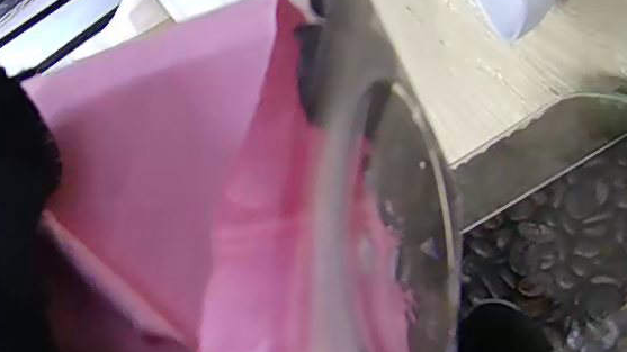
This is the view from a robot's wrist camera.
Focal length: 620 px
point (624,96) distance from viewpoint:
24.8 cm.
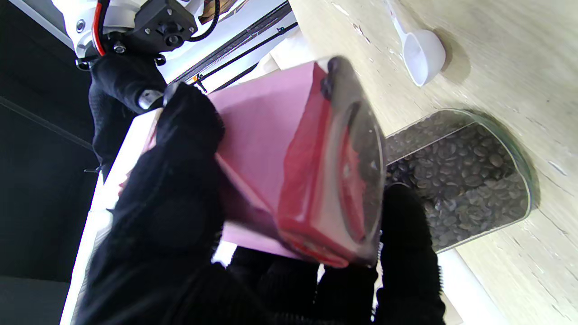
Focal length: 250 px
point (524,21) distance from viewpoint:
13.7 cm.
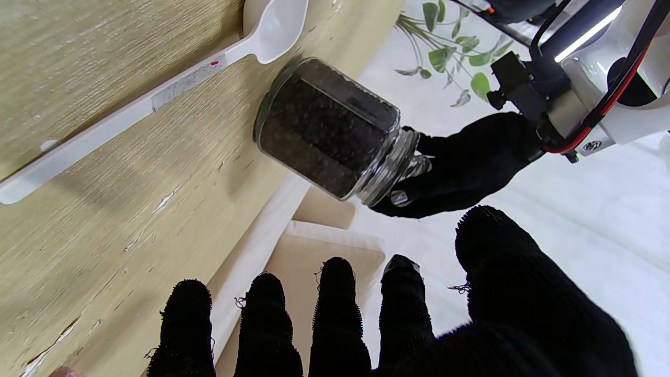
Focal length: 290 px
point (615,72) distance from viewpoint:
20.4 cm.
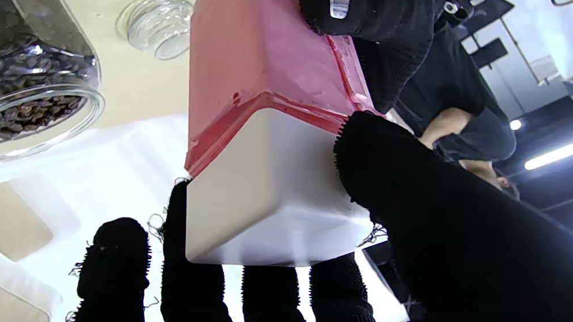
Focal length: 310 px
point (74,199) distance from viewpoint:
51.7 cm.
